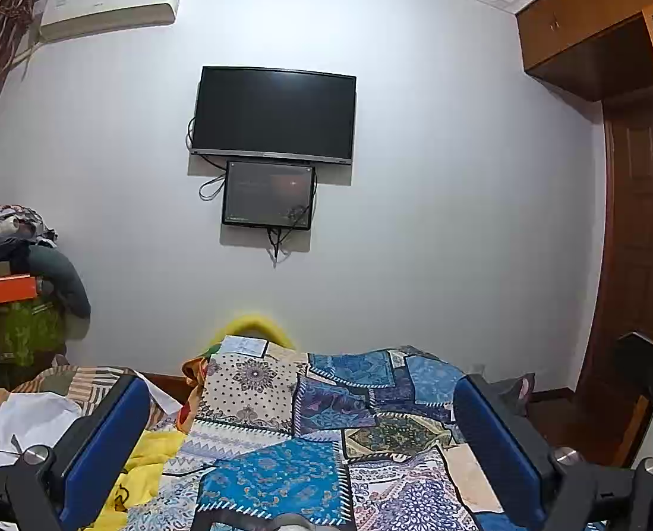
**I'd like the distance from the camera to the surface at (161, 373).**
Approximately 1.67 metres.

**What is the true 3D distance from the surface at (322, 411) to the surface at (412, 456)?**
Somewhere around 0.33 metres.

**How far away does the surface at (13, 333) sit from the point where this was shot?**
Roughly 1.10 metres.

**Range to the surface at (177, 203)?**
1.60 metres, roughly.

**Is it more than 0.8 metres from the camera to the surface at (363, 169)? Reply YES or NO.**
YES

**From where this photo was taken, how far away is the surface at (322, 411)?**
0.86 metres or so.

